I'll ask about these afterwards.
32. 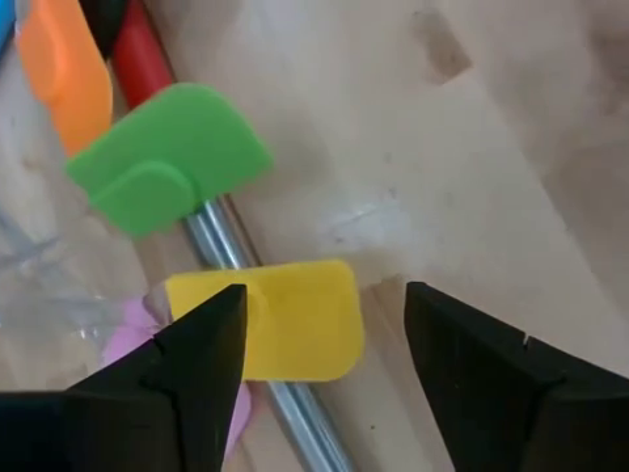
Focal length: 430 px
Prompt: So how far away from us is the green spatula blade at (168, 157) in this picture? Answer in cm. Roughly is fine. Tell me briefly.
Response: 11 cm or so.

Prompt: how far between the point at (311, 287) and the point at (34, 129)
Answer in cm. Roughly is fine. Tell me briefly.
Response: Approximately 15 cm.

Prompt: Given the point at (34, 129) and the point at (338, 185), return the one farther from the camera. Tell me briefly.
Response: The point at (34, 129) is farther.

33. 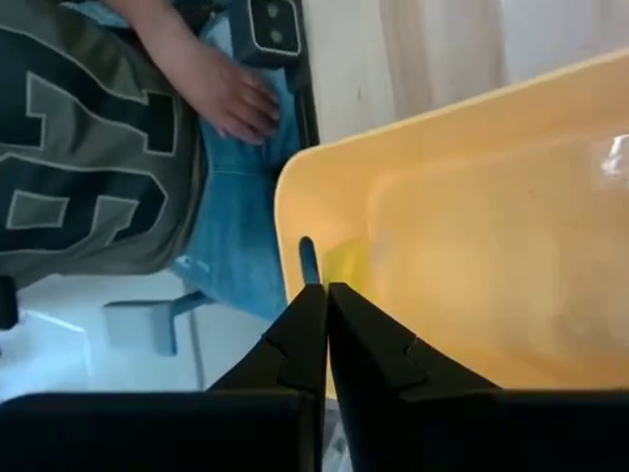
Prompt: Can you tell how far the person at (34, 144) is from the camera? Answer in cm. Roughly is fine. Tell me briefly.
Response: It's 51 cm away.

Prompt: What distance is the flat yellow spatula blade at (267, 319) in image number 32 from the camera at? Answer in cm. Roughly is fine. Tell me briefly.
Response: I'd estimate 12 cm.

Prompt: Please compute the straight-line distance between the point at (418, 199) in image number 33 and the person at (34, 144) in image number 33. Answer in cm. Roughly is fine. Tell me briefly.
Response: It comes to 48 cm.

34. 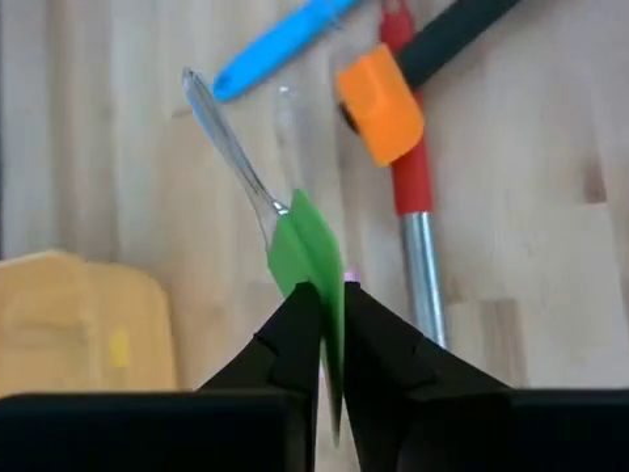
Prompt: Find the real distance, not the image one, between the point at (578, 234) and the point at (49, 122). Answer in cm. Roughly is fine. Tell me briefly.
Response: About 39 cm.

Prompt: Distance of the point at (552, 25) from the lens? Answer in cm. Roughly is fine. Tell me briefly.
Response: 22 cm, roughly.

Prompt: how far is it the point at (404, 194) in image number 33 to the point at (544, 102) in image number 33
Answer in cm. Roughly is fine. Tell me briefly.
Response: It comes to 12 cm.

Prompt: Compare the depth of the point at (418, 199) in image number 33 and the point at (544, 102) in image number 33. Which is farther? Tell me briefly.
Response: I'd go with the point at (418, 199) in image number 33.

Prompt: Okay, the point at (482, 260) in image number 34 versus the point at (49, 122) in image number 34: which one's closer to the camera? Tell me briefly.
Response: The point at (482, 260) in image number 34 is nearer the lens.

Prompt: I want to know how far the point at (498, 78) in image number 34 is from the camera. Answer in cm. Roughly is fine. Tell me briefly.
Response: Maybe 23 cm.

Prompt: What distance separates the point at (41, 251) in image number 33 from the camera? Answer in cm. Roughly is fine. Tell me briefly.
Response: Its depth is about 56 cm.

